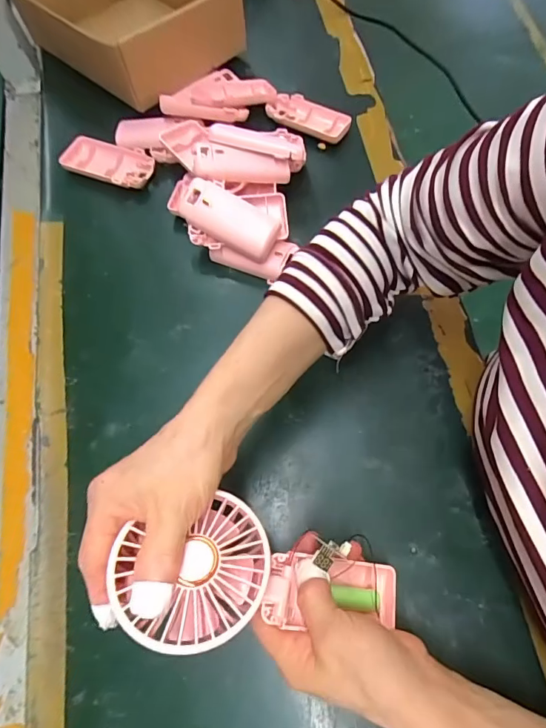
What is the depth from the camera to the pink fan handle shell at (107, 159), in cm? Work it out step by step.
Edges: (64, 150), (152, 175)
Physical span across the view: about 9.8 cm
Span in the image = sqrt((152 - 64)^2 + (175 - 150)^2) = 91 px
Focal length: about 430 px
Depth = focal length * physical span / span in the image = 430 * 9.8 / 91 = 46.3 cm
